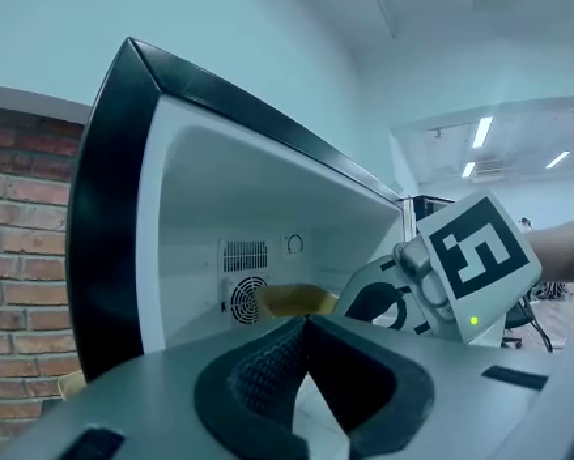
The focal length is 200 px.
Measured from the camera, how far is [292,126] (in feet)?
0.371

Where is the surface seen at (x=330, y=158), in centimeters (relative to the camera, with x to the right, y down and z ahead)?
(3.3, -5.5, 14.4)

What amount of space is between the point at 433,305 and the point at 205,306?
11.25 inches

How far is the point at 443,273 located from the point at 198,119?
0.564 ft

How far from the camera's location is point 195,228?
0.273 meters

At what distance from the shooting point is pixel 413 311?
145 mm

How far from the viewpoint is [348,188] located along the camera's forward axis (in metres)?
0.174

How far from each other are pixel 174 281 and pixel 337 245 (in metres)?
0.314

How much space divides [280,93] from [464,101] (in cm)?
159.8

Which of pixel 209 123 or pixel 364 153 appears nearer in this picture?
pixel 209 123

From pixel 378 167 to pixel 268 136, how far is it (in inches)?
66.24

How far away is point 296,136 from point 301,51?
1269 millimetres

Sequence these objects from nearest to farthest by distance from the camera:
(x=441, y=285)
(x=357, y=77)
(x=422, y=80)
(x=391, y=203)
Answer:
(x=441, y=285) → (x=391, y=203) → (x=422, y=80) → (x=357, y=77)

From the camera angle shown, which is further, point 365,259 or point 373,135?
point 373,135

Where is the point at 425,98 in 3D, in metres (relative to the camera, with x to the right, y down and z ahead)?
(1.212, -1.160, 1.296)

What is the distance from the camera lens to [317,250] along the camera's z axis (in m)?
0.451

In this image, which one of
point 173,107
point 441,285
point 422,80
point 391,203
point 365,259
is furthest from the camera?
point 422,80

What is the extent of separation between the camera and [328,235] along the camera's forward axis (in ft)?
1.402

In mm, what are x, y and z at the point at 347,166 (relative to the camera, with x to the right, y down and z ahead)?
(53, -57, 166)

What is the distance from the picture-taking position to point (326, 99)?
109.9cm

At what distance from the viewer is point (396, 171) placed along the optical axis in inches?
57.82

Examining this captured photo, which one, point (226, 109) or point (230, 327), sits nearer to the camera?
point (226, 109)

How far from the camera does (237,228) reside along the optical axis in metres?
0.323
